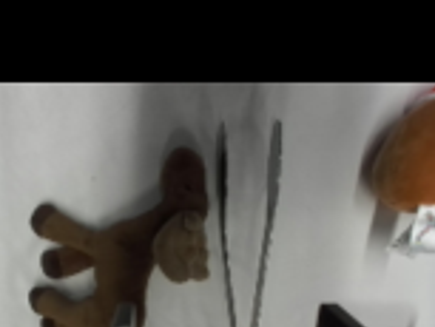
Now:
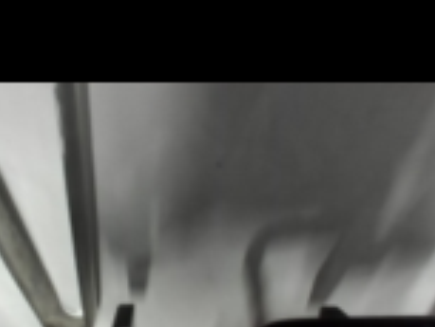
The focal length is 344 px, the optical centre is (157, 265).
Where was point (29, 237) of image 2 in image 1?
[227, 294]
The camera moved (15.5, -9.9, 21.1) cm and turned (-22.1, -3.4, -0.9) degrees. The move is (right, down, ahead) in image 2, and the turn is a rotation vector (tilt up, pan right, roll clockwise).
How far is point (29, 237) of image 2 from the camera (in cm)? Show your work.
Match in image 1: (227, 294)
Lens distortion: small
With the camera's turn undone = (227, 294) rotated by (22.1, 3.4, 0.9) degrees = (253, 159)
Parallax in x = 253 - 29 = 224 px
Pixels from centre = 253 - 157 = 96 px
Depth = (focal length * move right - pixels from centre * move ahead) / parallax = (344 * 15.5 - 96 * 21.1) / 224 = (5332 - 2025.6) / 224 = 3306.4 / 224 = 14.8 cm
